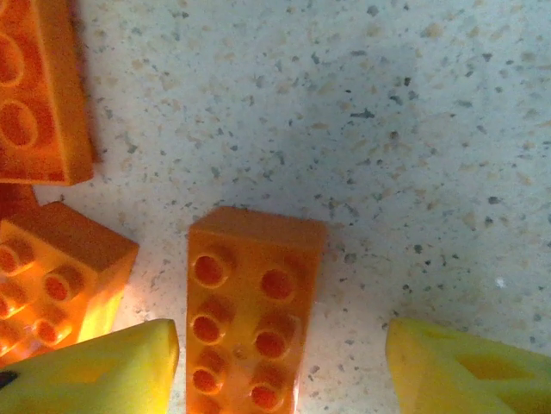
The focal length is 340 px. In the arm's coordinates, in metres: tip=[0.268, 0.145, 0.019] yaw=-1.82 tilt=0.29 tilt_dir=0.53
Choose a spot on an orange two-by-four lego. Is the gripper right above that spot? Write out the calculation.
Orange two-by-four lego: pixel (250, 310)
Going straight down, the gripper lands at: (281, 335)
Gap right in the picture ≈ -0.005 m
Gap up in the picture ≈ 0.012 m
Picture right, in the arm's axes = (cos(yaw), sin(yaw)) = (cos(-1.82), sin(-1.82)) = (-0.247, -0.969)
Picture up, in the arm's axes = (-sin(yaw), cos(yaw)) = (0.969, -0.247)
Move = gap right · picture right + gap up · picture up = -0.005 · (-0.247, -0.969) + 0.012 · (0.969, -0.247) = (0.013, 0.002) m
Goal = tip + move = (0.268, 0.145) + (0.013, 0.002) = (0.281, 0.147) m
Distance to move = √(0.013² + 0.002²) = 0.013 m
Lined up (within 0.02 m)? 0.013 < 0.02, so yes
